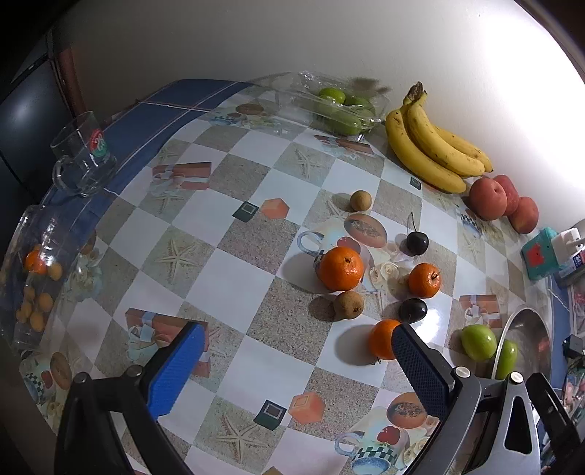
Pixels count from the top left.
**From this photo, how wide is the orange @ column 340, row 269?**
About 4.1 cm, judging by the image.

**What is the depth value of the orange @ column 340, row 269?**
Its depth is about 18.6 cm.

